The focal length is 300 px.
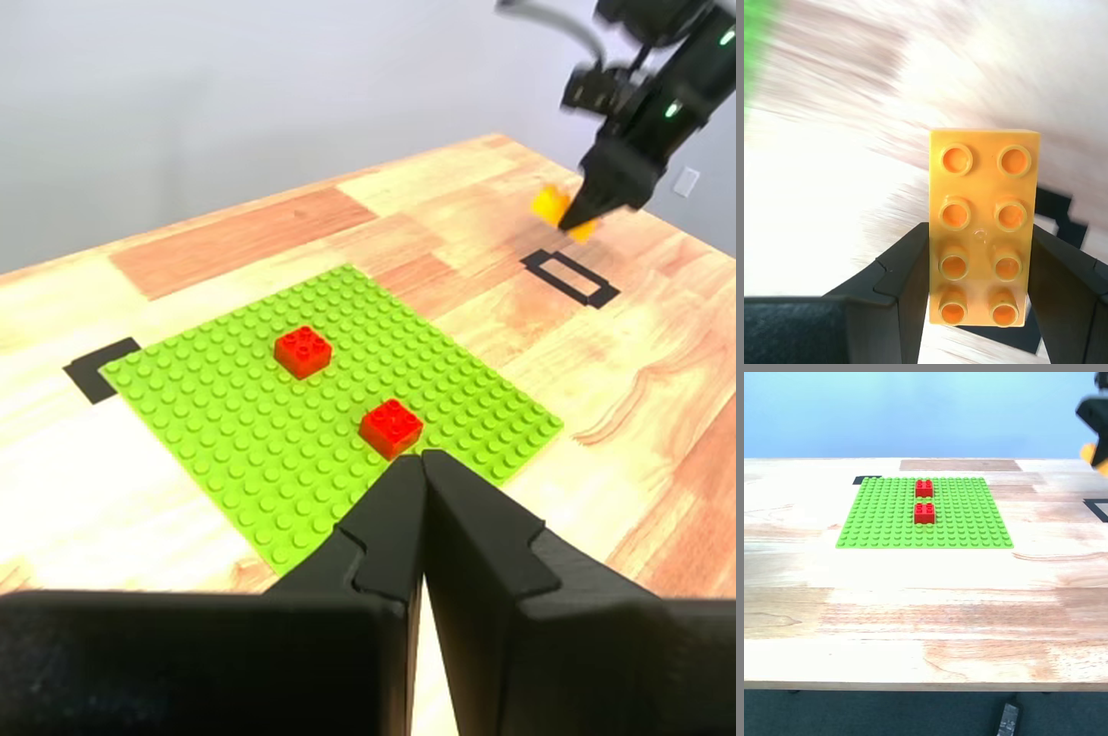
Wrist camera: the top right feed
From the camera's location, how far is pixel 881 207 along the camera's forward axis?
197 millimetres

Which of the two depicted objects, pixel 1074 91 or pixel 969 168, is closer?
pixel 969 168

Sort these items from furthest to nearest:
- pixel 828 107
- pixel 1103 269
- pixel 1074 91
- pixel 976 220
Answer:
pixel 828 107
pixel 1074 91
pixel 976 220
pixel 1103 269

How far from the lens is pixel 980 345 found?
0.622 feet

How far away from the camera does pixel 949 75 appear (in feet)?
0.619

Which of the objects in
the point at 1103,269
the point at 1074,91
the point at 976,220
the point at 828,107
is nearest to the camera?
the point at 1103,269

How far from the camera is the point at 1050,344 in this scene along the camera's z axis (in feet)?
0.255

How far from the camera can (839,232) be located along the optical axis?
7.94 inches

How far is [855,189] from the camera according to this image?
0.200m

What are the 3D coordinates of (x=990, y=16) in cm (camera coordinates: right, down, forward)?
(4.1, -10.4, 18.4)

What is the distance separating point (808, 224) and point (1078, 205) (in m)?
0.175

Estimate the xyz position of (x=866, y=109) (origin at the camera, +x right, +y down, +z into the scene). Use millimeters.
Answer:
(-38, -47, 197)

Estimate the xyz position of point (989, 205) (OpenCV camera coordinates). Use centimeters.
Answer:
(2.0, 0.7, 9.1)

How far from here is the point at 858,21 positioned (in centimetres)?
19.6

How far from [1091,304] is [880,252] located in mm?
154

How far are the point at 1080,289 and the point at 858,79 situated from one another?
7.07 inches

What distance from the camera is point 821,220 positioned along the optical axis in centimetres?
20.4

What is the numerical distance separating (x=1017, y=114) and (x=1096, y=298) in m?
0.144

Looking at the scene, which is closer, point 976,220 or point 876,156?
point 976,220

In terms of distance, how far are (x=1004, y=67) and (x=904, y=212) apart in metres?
0.111

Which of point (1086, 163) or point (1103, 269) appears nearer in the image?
point (1103, 269)

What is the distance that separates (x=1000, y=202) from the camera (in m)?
0.089
